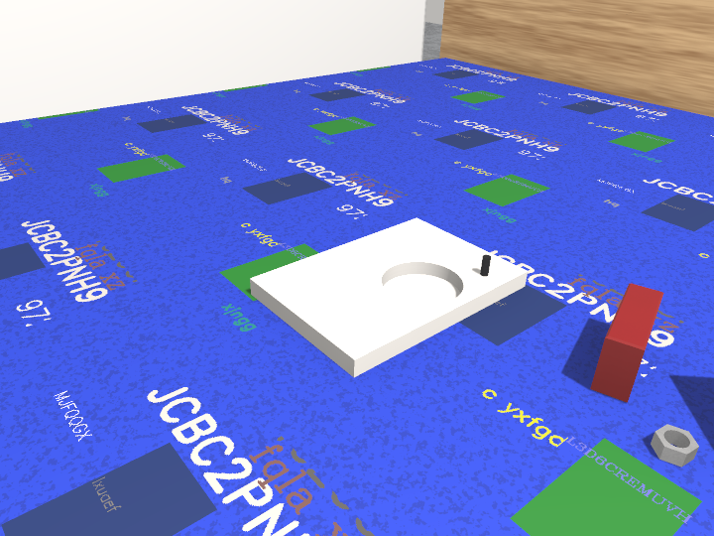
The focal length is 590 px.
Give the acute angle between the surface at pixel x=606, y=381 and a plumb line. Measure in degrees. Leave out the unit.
0

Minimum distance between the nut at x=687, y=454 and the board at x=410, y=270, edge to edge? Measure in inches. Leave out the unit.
4

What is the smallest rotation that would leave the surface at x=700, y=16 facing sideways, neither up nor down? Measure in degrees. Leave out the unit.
0

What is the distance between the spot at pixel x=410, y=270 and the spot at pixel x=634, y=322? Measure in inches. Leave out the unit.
5

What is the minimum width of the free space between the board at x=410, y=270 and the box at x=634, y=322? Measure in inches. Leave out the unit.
2

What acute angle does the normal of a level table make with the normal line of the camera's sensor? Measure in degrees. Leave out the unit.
60

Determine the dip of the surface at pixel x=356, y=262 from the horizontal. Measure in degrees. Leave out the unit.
0

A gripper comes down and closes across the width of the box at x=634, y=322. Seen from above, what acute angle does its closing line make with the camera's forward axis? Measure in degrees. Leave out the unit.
58

